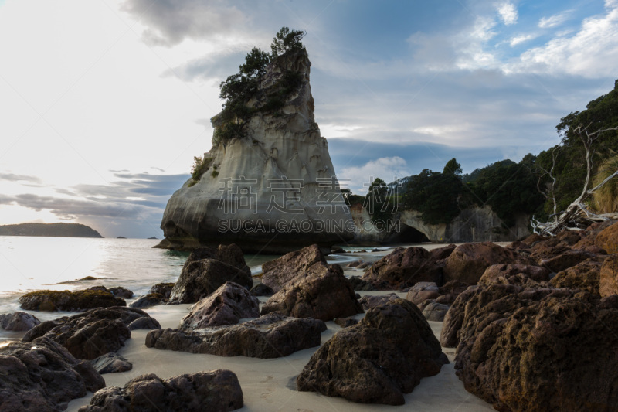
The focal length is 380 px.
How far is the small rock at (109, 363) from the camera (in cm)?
332.8
